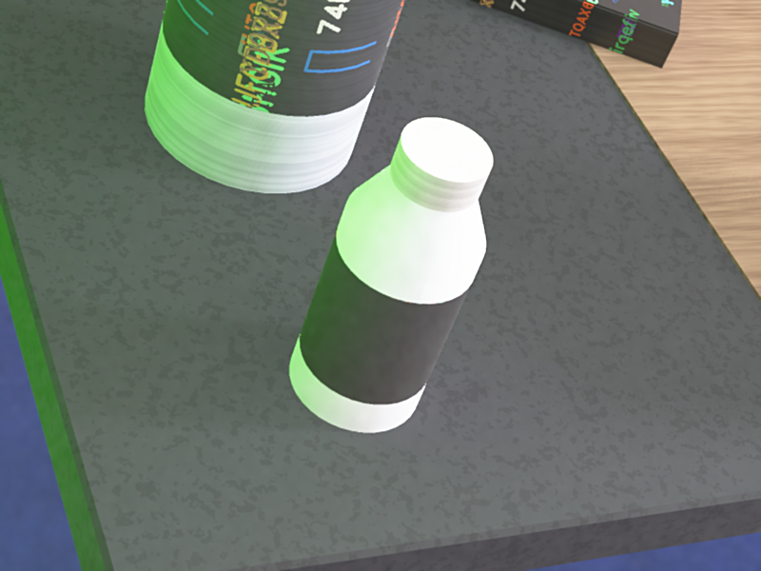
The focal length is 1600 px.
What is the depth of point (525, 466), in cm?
56.9
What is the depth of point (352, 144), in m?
0.651
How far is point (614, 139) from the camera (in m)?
0.727
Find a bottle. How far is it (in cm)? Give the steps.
Pixel: (394, 280)
Endpoints: (331, 245), (461, 303)
Size in the image = √((461 − 331)² + (303 − 245)²) = 142 px
True size ≈ 4.7 cm
Depth = focal length × true size / size in the image = 1600 × 4.7 / 142 = 53.0 cm
